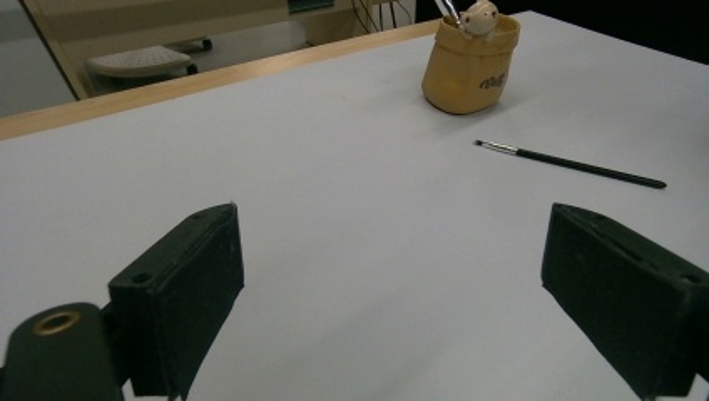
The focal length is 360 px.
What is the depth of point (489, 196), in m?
0.279
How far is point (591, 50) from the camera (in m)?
0.498
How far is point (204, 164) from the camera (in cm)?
30.2
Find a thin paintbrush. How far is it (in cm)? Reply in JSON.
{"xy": [577, 166], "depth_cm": 30.4}
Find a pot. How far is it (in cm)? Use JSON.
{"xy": [472, 71], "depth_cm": 33.4}
